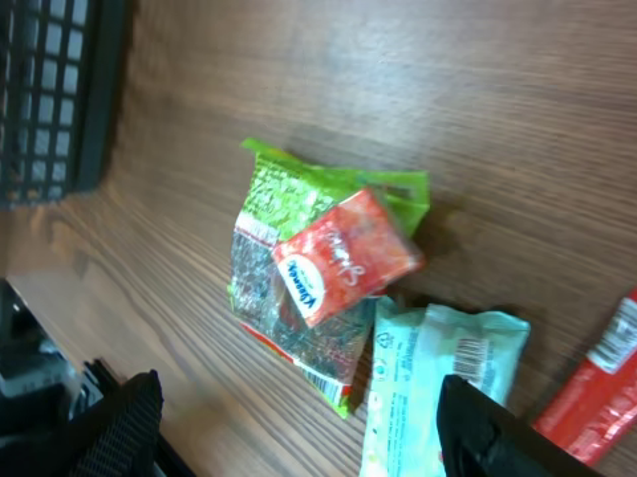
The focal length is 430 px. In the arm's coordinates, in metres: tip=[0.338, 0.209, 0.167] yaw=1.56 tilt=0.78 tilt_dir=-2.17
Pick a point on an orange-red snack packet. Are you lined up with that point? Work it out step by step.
Orange-red snack packet: pixel (351, 253)
Where the gripper would land if lowered straight down: (508, 294)
Offset right in the image ≈ -0.067 m
Offset up in the image ≈ 0.022 m
Image right, in the arm's axes = (cos(yaw), sin(yaw)) = (cos(1.56), sin(1.56)) = (0.011, 1.000)
Image up, in the arm's axes = (-sin(yaw), cos(yaw)) = (-1.000, 0.011)
Move = offset right * image right + offset up * image up = -0.067 * (0.011, 1.000) + 0.022 * (-1.000, 0.011) = (-0.023, -0.067) m
Goal = tip + move = (0.338, 0.209) + (-0.023, -0.067) = (0.315, 0.142) m
Distance to move = sqrt((-0.023)^2 + (-0.067)^2) = 0.071 m
Lined up (within 0.02 m)? 0.071 >= 0.02, so no
